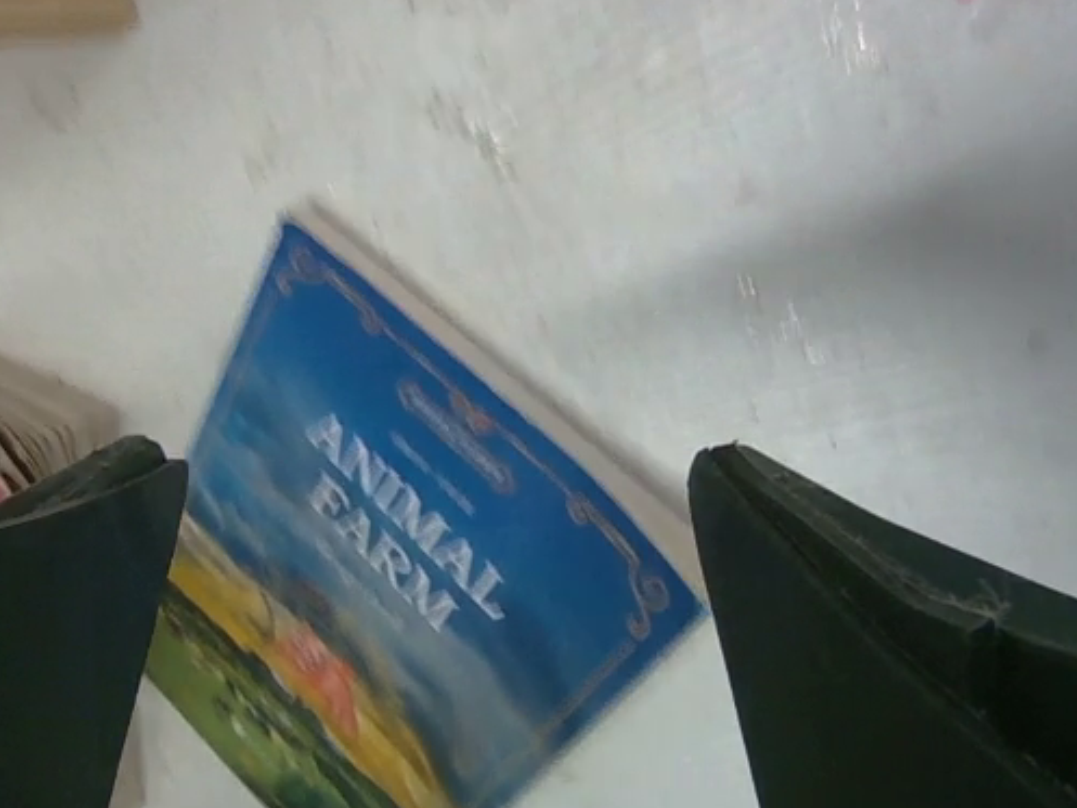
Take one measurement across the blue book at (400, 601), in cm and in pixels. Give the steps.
Physical size ≈ 14.7 cm
Edges: (198, 437), (572, 741)
Size in pixels = √((572 − 198)² + (741 − 437)²) = 482 px
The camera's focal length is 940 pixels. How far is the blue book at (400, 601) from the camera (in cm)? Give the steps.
Distance = focal length × physical size ÷ size in pixels = 940 × 14.7 ÷ 482 = 28.7 cm
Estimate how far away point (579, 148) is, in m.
0.21
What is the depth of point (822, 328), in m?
0.19
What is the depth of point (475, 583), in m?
0.26
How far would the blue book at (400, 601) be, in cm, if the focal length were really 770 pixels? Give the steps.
Distance = focal length × physical size ÷ size in pixels = 770 × 14.7 ÷ 482 = 23.5 cm
